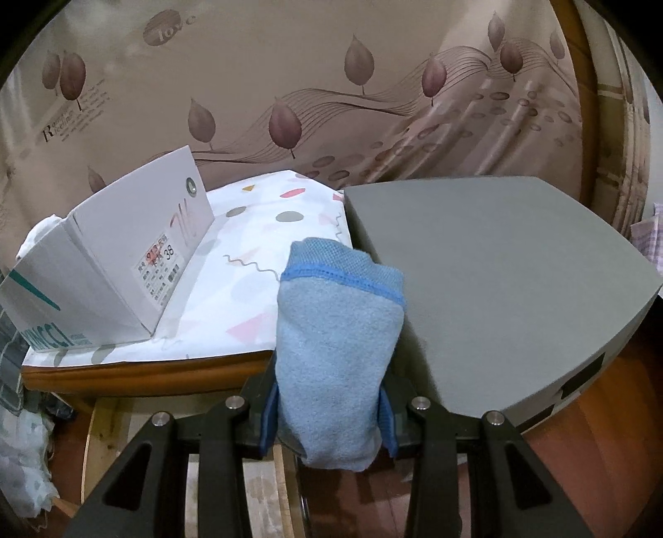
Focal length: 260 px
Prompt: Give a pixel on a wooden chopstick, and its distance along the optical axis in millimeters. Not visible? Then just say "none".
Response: none

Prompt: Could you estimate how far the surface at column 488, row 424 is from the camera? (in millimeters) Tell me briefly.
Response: About 62 mm from the camera.

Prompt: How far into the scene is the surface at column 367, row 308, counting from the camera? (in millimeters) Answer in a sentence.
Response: I'd say 90 mm.

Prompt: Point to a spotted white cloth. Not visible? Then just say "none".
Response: column 257, row 248

